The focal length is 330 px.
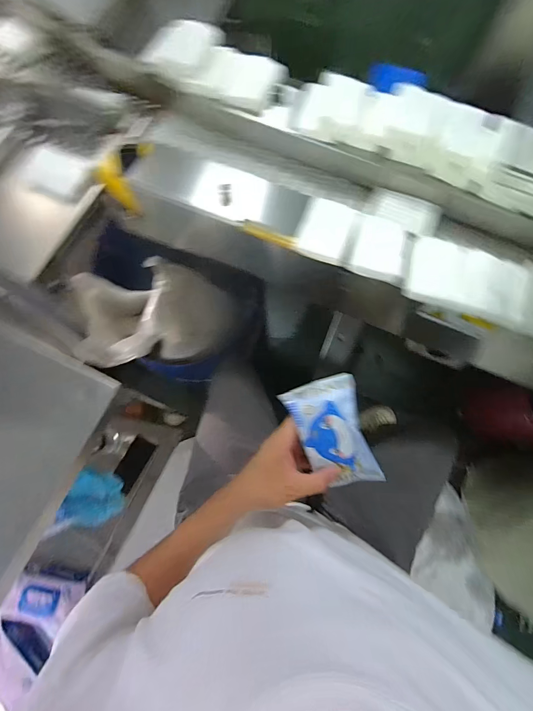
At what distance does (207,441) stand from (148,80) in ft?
2.253

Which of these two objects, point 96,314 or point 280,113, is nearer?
point 280,113

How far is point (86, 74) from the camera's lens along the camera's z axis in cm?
66.0

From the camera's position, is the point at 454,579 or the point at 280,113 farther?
the point at 454,579

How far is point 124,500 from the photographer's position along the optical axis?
92.4 cm

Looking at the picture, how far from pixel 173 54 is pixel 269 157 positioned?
0.232 meters

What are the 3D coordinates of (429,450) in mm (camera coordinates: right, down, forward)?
(332, 195, 673)

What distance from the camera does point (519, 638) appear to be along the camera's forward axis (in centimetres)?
108.0

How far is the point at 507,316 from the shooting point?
46.8cm

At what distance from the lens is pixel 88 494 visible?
884 millimetres

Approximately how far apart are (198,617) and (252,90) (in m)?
0.742

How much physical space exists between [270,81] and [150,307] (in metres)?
0.499

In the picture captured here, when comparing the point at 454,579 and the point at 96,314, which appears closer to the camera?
the point at 96,314

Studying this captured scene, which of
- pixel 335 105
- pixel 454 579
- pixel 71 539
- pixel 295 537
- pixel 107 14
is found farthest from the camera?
pixel 454 579

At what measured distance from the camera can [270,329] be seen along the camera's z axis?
1.398 m

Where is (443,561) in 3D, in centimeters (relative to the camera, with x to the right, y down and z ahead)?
(65.1, 75.7, 121.2)

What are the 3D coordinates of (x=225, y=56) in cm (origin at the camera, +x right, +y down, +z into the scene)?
(-7.2, -52.4, 57.8)

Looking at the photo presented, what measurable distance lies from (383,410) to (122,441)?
850 millimetres

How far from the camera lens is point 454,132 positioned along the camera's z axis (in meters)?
0.504

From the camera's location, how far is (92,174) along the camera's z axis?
559 mm

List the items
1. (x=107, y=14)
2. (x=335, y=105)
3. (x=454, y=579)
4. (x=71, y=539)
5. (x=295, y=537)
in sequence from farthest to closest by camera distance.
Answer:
(x=454, y=579) > (x=71, y=539) > (x=107, y=14) > (x=335, y=105) > (x=295, y=537)

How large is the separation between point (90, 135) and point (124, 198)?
0.225 meters

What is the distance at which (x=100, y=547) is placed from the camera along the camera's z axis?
89.3cm
